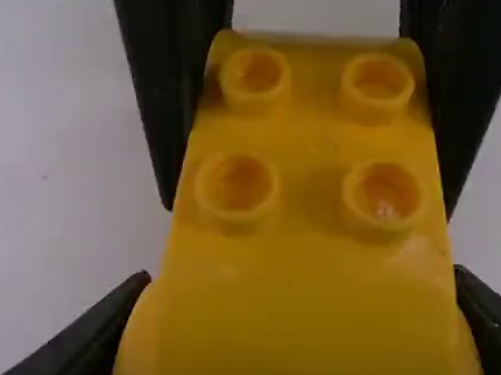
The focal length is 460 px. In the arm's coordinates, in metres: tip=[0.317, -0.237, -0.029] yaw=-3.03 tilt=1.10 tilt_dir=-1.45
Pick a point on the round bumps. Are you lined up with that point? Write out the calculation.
Round bumps: at (381, 190)
Spot straight below the gripper: (297, 294)
Gap right in the picture ~ 0.012 m
Gap up in the picture ~ -0.001 m
Picture right, in the arm's axes = (cos(yaw), sin(yaw)) = (cos(-3.03), sin(-3.03)) = (-0.994, -0.111)
Picture up, in the arm's axes = (-sin(yaw), cos(yaw)) = (0.111, -0.994)
Move = gap right * picture right + gap up * picture up = 0.012 * (-0.994, -0.111) + (-0.001) * (0.111, -0.994) = (-0.012, 0.000) m
New position = tip + move = (0.317, -0.237) + (-0.012, 0.000) = (0.305, -0.237) m
Length of the move = sqrt((-0.012)**2 + 0.000**2) = 0.012 m
Lined up (within 0.02 m)? 0.012 < 0.02, so yes
